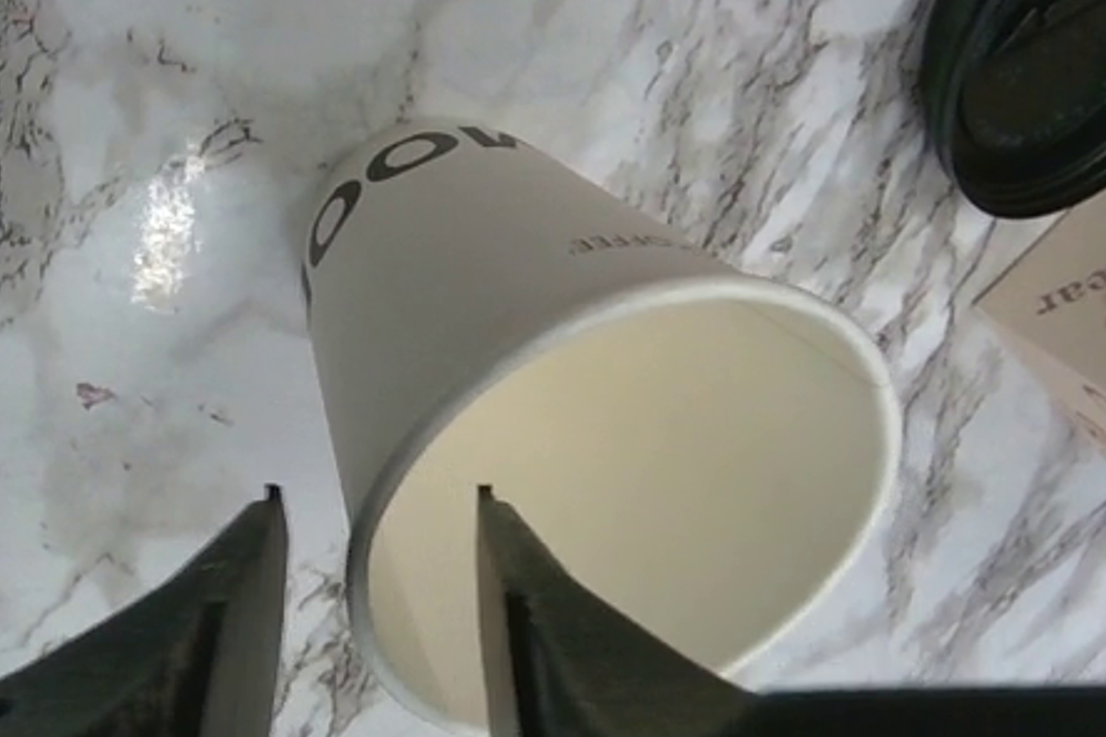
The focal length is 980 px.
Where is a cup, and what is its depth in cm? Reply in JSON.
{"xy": [681, 419], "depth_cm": 19.3}
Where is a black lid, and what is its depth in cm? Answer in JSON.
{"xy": [1069, 28], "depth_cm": 24.6}
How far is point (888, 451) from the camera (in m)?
0.150
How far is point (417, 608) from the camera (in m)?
0.164
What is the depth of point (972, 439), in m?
0.336
